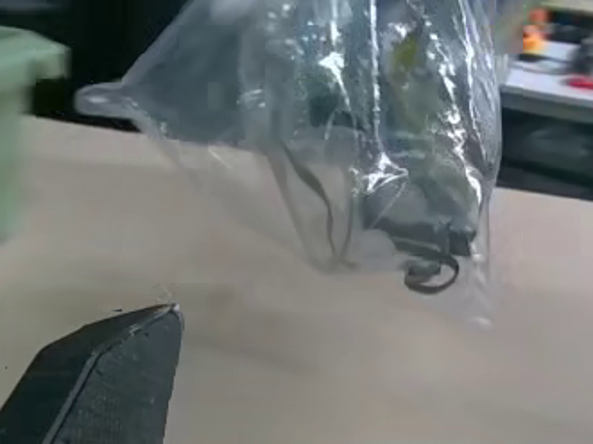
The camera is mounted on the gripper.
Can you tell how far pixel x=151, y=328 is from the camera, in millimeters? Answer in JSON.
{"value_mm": 92}

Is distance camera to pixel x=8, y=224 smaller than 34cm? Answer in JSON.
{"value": false}

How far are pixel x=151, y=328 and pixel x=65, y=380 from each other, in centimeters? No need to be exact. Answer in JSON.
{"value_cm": 2}

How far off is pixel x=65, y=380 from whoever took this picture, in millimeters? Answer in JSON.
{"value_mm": 72}

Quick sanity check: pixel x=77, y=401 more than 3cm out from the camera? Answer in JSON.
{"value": true}

